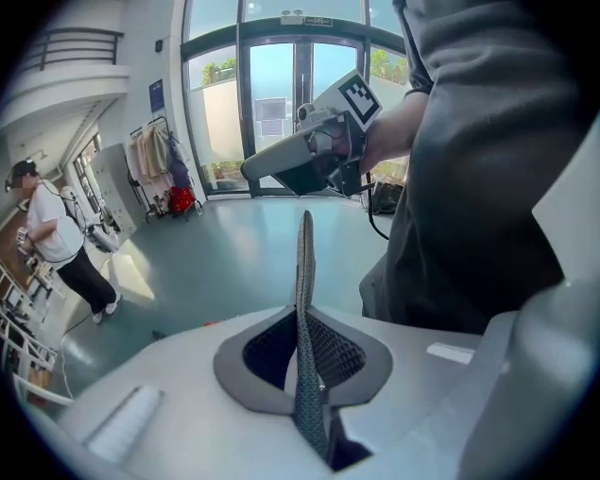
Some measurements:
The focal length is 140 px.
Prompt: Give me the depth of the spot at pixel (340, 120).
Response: The spot at pixel (340, 120) appears at a camera distance of 0.13 metres.

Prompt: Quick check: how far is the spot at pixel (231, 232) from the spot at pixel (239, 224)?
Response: The actual distance between the spot at pixel (231, 232) and the spot at pixel (239, 224) is close to 0.17 metres.

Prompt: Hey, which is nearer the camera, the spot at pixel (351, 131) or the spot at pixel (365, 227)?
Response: Of the spot at pixel (365, 227) and the spot at pixel (351, 131), the one nearer the lens is the spot at pixel (351, 131).

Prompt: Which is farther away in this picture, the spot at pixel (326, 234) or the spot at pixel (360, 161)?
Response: From the camera's viewpoint, the farther of the spot at pixel (326, 234) and the spot at pixel (360, 161) is the spot at pixel (326, 234).

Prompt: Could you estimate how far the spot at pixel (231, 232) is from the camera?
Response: The spot at pixel (231, 232) appears at a camera distance of 1.61 metres.

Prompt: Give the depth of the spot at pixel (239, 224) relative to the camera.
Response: Relative to the camera, the spot at pixel (239, 224) sits at a depth of 1.73 metres.

